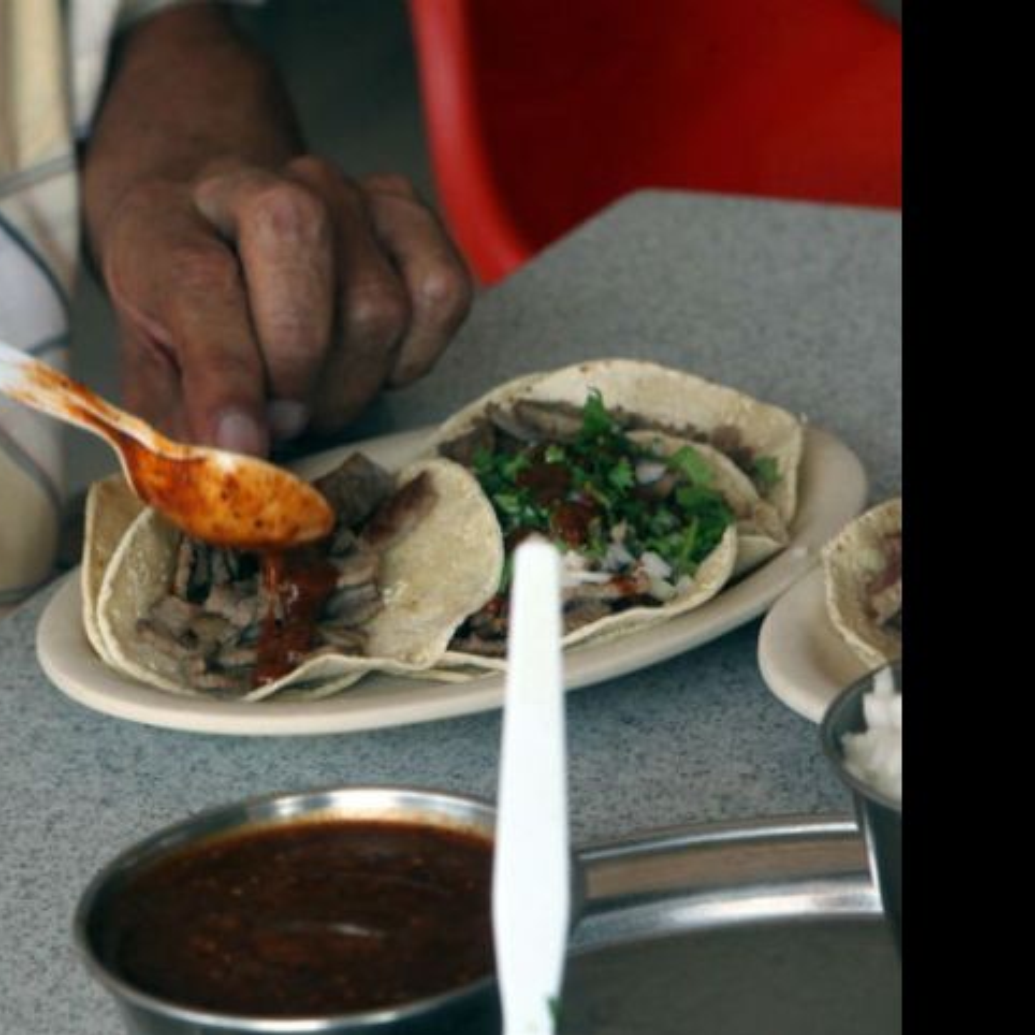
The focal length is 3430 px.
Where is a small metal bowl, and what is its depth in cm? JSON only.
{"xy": [870, 799], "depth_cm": 69.3}
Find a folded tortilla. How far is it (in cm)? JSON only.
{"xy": [391, 636], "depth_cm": 93.3}
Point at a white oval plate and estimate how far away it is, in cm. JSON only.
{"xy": [482, 692], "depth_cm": 86.9}
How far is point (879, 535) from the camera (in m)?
0.891
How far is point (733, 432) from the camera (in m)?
1.004
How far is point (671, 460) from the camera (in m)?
0.982
